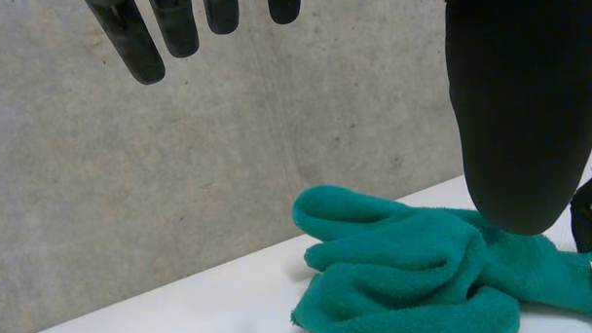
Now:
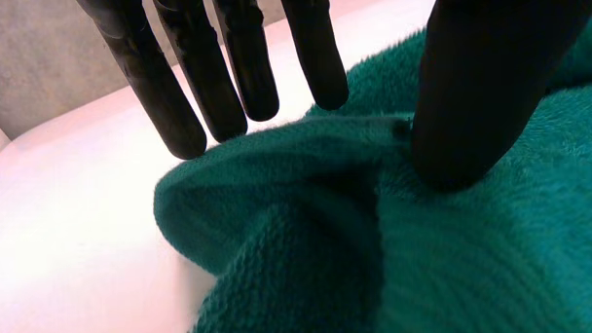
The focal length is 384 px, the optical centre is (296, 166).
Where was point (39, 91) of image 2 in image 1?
[14, 310]
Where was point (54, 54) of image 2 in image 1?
[41, 275]
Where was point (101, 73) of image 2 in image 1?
[83, 293]
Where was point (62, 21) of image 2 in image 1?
[58, 246]
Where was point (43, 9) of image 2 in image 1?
[43, 235]
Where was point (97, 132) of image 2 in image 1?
out of view
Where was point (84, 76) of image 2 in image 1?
[65, 296]
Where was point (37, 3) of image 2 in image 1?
[39, 230]
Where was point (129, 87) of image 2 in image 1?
[108, 309]
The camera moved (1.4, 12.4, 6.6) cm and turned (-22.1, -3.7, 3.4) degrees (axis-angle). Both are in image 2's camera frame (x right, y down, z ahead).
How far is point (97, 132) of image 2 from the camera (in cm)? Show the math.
Match in image 1: out of view, so can't triangulate
Estimated depth ≈ 48.6 cm
